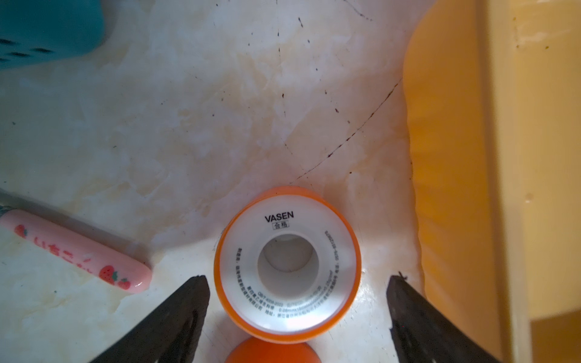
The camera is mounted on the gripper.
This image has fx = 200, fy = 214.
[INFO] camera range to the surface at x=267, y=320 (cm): 9
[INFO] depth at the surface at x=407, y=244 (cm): 12
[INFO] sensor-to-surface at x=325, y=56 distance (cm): 11
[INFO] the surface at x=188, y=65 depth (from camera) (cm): 11
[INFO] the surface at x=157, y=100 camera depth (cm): 11
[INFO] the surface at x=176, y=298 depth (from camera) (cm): 8
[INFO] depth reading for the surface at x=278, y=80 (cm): 11
